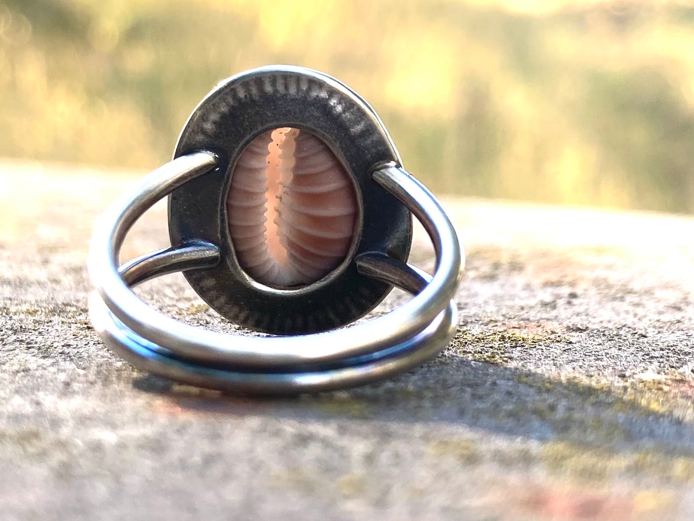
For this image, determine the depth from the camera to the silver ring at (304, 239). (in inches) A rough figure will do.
3 in
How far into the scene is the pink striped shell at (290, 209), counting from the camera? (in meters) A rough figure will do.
0.09 m
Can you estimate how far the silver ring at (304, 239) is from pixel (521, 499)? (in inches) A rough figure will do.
1 in
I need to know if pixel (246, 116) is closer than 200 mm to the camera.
yes
